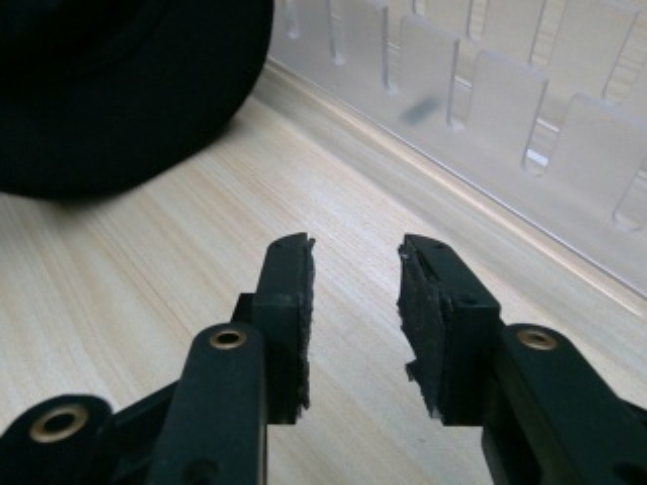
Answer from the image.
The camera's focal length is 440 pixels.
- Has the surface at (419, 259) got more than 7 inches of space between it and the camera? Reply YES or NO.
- NO
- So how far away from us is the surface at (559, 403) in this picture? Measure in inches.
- roughly 2.3 inches
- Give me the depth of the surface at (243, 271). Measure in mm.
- roughly 194 millimeters
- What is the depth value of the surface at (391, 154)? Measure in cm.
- roughly 23.0 centimeters
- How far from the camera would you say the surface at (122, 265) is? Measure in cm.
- roughly 19.8 centimeters
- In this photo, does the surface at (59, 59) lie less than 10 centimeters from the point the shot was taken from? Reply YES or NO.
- NO
